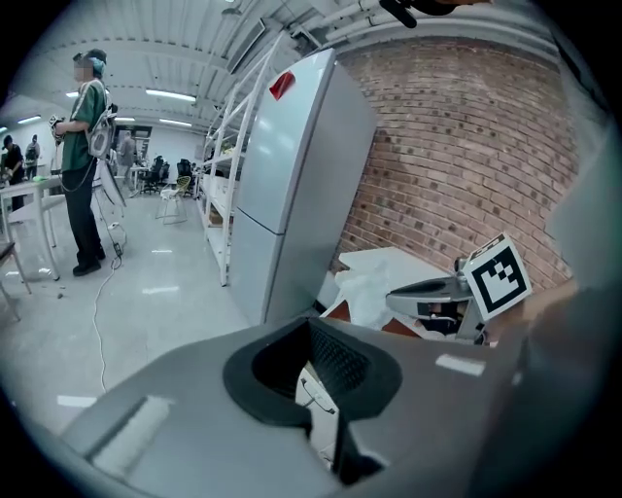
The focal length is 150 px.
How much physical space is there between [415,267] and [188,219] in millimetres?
3048

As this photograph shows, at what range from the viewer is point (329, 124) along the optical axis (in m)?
0.51

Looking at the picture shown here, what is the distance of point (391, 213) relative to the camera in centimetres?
80.4

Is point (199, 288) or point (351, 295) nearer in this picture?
point (351, 295)

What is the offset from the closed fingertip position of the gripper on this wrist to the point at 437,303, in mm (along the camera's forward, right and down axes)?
(35, 155, 18)

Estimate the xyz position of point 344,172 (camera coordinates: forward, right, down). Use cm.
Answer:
(71.5, 18.5, -40.2)

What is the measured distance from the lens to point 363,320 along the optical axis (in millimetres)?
215

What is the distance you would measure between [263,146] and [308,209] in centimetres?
38.5

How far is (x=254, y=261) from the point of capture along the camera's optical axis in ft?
2.40

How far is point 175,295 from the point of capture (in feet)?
2.75

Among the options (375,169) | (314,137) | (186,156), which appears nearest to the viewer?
(314,137)

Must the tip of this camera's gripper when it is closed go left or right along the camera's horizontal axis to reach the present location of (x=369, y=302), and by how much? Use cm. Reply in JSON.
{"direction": "right", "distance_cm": 9.0}

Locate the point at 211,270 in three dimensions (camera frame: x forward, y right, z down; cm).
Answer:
(121.6, -91.9, 21.2)

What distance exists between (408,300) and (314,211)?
0.58 m

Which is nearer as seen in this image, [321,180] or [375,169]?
[321,180]

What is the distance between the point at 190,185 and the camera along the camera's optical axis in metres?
3.76

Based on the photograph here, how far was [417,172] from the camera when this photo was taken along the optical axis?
0.67 m

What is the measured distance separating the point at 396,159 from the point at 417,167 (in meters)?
0.14

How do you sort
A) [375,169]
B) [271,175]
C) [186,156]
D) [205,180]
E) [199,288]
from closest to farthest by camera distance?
[271,175] < [375,169] < [199,288] < [205,180] < [186,156]

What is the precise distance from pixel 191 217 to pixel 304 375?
3016 mm

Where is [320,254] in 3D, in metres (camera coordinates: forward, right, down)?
(0.901, 0.066, 0.038)

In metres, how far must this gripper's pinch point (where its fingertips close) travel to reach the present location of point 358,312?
0.13

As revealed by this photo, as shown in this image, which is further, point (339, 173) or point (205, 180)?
point (205, 180)

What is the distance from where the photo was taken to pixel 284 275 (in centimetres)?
73.8

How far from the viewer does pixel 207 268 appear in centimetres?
121.9

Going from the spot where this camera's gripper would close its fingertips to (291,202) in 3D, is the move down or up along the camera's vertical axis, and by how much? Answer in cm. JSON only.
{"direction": "up", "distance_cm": 23.6}
